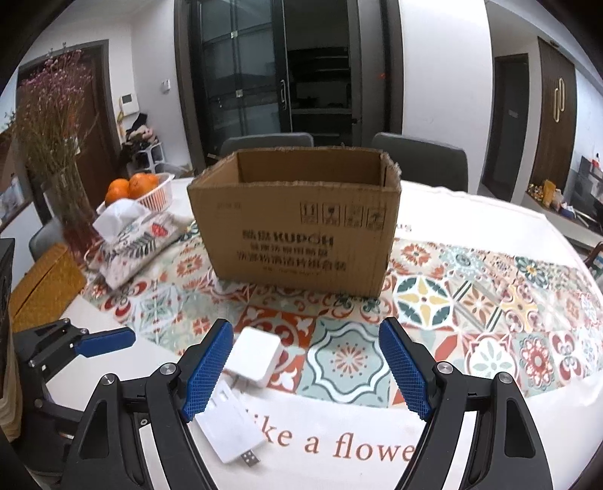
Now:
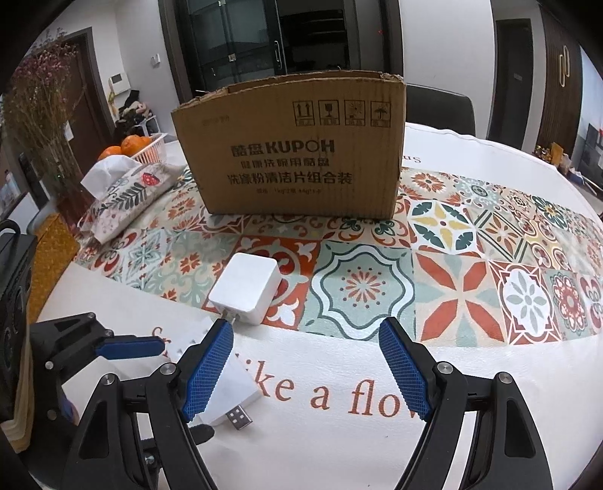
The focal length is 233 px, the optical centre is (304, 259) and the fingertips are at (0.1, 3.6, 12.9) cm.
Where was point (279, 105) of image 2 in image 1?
[288, 203]
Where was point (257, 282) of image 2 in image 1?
[264, 356]
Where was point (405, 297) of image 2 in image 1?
[383, 369]
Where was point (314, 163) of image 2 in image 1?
[315, 253]
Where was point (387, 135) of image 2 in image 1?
[380, 235]
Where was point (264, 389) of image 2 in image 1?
[268, 437]
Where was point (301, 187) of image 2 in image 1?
[302, 270]
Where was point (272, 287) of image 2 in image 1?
[275, 358]
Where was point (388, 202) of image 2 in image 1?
[376, 284]
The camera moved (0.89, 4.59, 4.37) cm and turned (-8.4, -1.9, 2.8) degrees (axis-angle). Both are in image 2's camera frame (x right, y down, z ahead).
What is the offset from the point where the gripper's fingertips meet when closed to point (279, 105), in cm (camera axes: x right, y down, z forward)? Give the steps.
Same point in image 1: (288, 203)
Lens distortion: too large to triangulate
Depth by eye ≈ 16.5 cm
Right of the camera ≈ -2.1 cm
Down from the camera ≈ -13.0 cm
From the fingertips = (right, down, depth) - fingertips = (-2.1, -13.0, 16.5) - (0.1, 3.6, 12.9) = (-2.2, -16.6, 3.6) cm
Between the fingers? no
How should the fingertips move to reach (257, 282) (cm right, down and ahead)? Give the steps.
Same point in image 1: (264, 356)
Lens distortion: too large to triangulate
Depth by eye ≈ 17.7 cm
Right of the camera = (x - centre x) * depth / focal length = (257 - 304) * 17.7 / 233 = -3.6 cm
Down from the camera = (y - centre y) * depth / focal length = (282 - 259) * 17.7 / 233 = 1.7 cm
From the fingertips = (right, down, depth) - fingertips = (-3.6, 1.7, 17.7) - (0.1, 3.6, 12.9) = (-3.7, -1.9, 4.8) cm
Between the fingers? no
